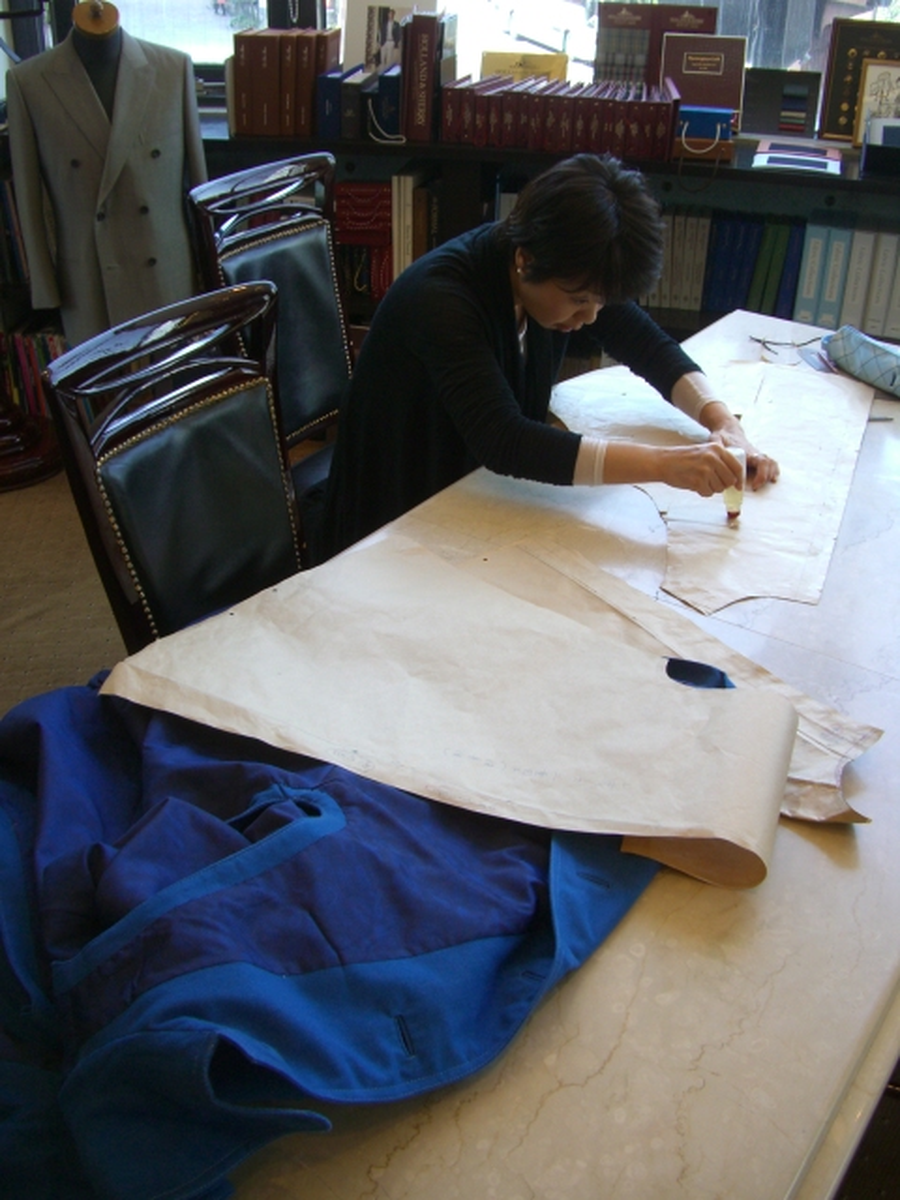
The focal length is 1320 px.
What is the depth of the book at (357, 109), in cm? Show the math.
Edges: (361, 69), (346, 140)
Actual size ≈ 19.3 cm
Size in the image = sqrt((361 - 346)^2 + (140 - 69)^2) = 73 px
Depth = focal length * actual size / size in the image = 1320 * 19.3 / 73 = 349.0 cm
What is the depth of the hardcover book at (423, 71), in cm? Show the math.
Edges: (421, 14), (421, 144)
Actual size ≈ 34.0 cm
Size in the image = 144 - 14 = 130 px
Depth = focal length * actual size / size in the image = 1320 * 34.0 / 130 = 345.2 cm
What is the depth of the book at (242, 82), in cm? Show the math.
Edges: (242, 31), (242, 135)
Actual size ≈ 27.6 cm
Size in the image = 135 - 31 = 104 px
Depth = focal length * actual size / size in the image = 1320 * 27.6 / 104 = 350.3 cm
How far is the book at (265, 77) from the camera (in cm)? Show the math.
Edges: (265, 30), (265, 136)
Actual size ≈ 27.9 cm
Size in the image = 136 - 30 = 106 px
Depth = focal length * actual size / size in the image = 1320 * 27.9 / 106 = 347.4 cm
